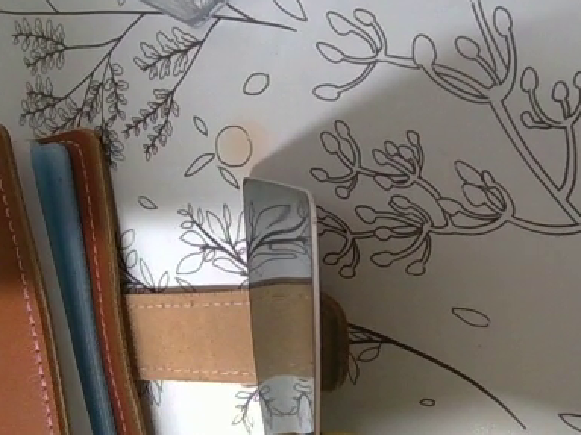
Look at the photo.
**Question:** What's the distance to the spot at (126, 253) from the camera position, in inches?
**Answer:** 5.7 inches

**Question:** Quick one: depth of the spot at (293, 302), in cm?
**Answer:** 11.0 centimeters

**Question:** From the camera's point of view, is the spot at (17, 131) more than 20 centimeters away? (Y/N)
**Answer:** N

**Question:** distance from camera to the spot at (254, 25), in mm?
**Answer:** 120 millimeters

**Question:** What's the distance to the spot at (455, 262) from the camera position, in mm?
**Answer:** 106 millimeters

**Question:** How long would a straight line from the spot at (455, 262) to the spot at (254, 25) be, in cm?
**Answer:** 6.1 centimeters

